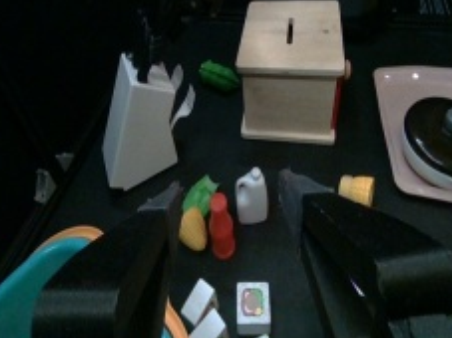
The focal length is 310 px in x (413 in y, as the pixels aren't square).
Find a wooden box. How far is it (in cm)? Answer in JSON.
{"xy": [291, 62], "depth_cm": 44.5}
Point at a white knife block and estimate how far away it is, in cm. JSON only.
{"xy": [138, 146], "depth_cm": 46.2}
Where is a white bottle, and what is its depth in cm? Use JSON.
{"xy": [249, 189], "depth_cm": 39.7}
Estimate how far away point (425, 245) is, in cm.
7.7
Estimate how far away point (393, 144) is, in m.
0.466
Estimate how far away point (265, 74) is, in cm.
45.7
